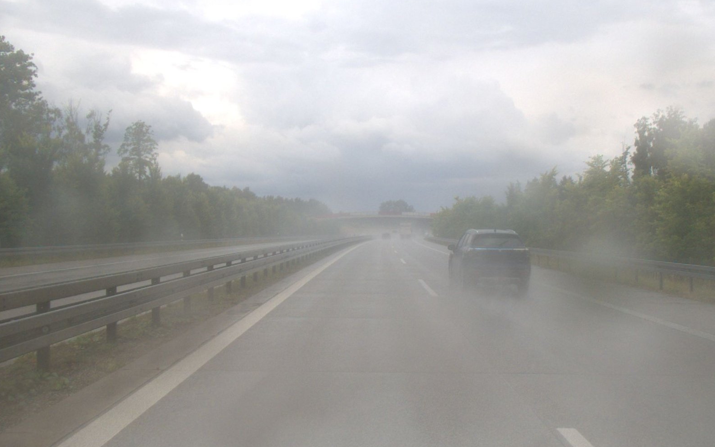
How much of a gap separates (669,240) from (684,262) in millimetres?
1337

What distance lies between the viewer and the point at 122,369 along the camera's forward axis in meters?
8.07

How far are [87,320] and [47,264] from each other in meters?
0.68

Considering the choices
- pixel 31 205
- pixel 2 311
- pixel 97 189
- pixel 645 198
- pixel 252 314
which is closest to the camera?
pixel 2 311

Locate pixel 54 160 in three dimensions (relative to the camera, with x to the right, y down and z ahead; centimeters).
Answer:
(-1725, -344, 4256)

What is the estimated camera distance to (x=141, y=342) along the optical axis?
10.2 m

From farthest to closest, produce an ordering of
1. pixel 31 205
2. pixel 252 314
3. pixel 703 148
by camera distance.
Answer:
pixel 31 205, pixel 703 148, pixel 252 314

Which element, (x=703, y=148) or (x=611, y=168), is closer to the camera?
(x=703, y=148)

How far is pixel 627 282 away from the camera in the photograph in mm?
23058

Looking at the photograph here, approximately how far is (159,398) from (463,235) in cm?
1078

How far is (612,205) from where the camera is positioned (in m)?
34.5

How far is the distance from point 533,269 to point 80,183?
131 ft

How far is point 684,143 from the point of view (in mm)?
27527

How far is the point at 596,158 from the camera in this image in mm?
36423

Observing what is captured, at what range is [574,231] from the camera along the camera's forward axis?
42.4m

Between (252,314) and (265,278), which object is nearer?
(252,314)

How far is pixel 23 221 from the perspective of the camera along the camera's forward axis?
3865cm

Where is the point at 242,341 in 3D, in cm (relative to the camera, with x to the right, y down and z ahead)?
(-158, 154, 1010)

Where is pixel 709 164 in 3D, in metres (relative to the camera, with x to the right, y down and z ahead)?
(12.54, -2.02, 25.50)

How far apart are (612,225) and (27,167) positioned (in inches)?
1251

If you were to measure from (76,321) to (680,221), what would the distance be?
961 inches

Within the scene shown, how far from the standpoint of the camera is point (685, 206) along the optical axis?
2513 centimetres

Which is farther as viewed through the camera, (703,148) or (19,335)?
(703,148)
